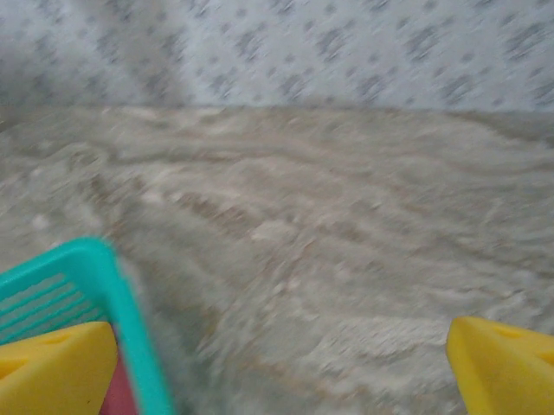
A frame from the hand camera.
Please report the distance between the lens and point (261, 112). 53.9 centimeters.
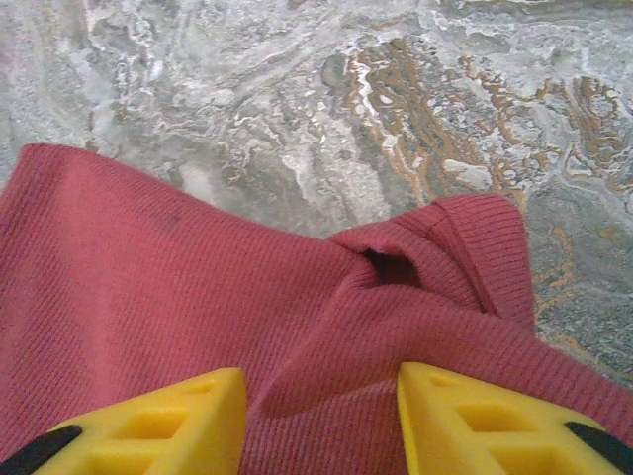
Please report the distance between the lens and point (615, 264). 10.9 centimeters.
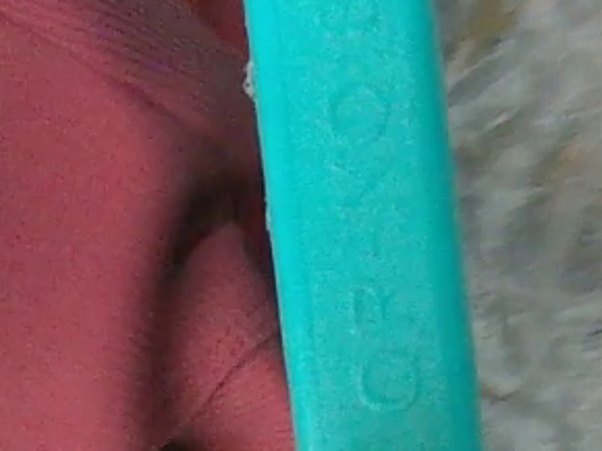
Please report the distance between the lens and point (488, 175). 17.7 centimeters.
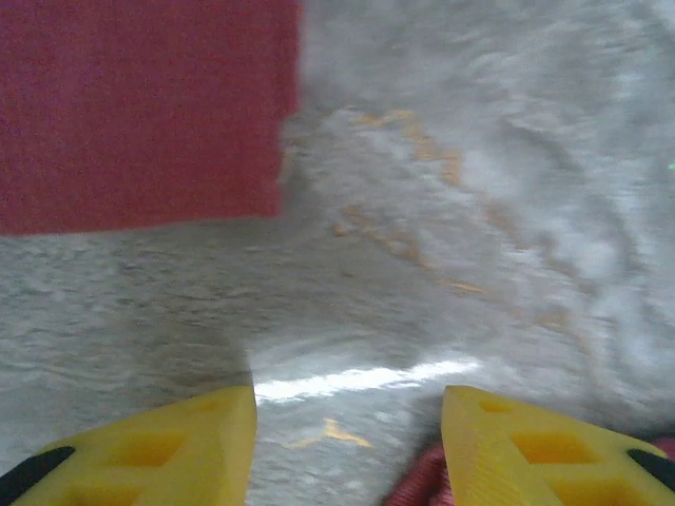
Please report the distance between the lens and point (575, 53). 8.3 centimeters.
